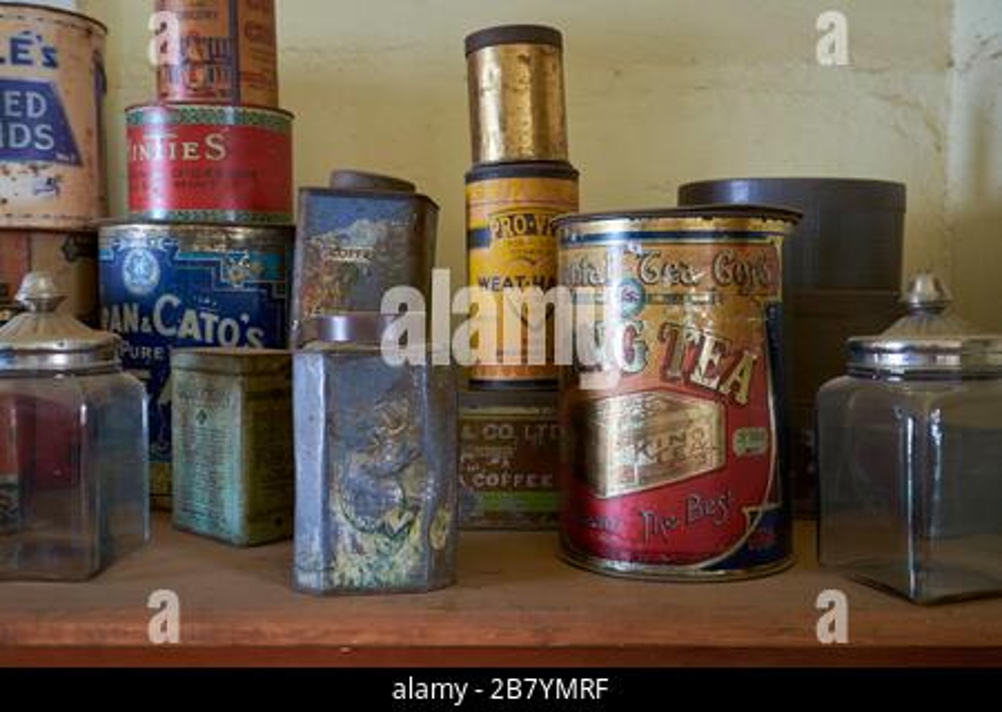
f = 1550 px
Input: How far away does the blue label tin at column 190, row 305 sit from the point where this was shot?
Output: The camera is 1038 millimeters from the blue label tin at column 190, row 305.
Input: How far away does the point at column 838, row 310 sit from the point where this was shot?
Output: The camera is 1026 millimeters from the point at column 838, row 310.
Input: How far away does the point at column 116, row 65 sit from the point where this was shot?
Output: The camera is 1224 millimeters from the point at column 116, row 65.
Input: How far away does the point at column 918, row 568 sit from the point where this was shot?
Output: The camera is 865 millimeters from the point at column 918, row 568.
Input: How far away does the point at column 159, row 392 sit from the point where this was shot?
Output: The camera is 1052 millimeters from the point at column 159, row 392.
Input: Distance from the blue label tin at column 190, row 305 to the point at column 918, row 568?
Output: 498 millimeters
